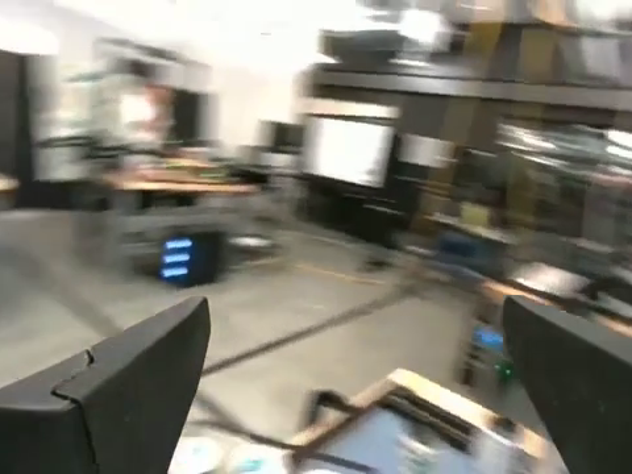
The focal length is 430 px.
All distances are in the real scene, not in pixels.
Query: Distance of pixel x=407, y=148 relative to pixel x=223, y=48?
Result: around 5.7 feet
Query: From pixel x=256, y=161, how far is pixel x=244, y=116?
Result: around 1.4 feet
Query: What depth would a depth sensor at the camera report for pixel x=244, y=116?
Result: around 12.1 feet
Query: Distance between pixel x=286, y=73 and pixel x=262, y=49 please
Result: around 0.9 feet
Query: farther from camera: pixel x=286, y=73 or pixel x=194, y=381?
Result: pixel x=286, y=73
